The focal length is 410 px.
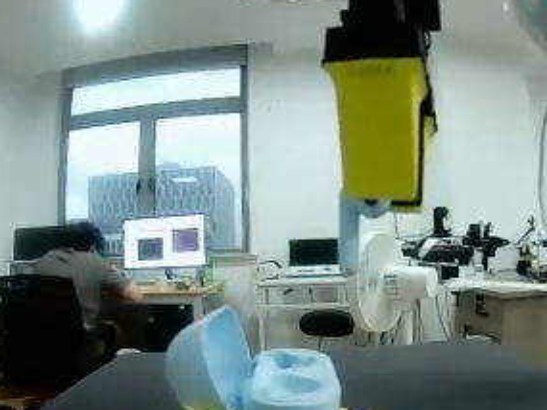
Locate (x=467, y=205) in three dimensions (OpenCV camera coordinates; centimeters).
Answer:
(138.6, -2.5, 267.3)

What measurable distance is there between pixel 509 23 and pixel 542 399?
2.958 meters

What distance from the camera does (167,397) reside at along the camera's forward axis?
1.488 feet

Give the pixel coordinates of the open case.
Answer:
(288,403)

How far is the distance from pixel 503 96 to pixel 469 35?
54.9 cm

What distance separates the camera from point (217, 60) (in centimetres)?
296.5

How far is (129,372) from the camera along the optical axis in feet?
1.834

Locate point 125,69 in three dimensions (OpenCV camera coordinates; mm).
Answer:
(-1187, -1123, 3002)

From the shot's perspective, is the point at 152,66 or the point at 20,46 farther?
the point at 152,66

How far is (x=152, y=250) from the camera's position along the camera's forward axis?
7.618 ft

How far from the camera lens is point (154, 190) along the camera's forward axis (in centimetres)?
301.0

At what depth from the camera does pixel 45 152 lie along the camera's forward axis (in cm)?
296.8

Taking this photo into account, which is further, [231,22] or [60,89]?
[60,89]

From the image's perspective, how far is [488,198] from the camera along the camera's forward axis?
8.738 feet

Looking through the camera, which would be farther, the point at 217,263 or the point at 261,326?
the point at 217,263

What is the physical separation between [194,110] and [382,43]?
308.3cm

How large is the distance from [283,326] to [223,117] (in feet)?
5.323

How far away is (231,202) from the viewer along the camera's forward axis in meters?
2.958
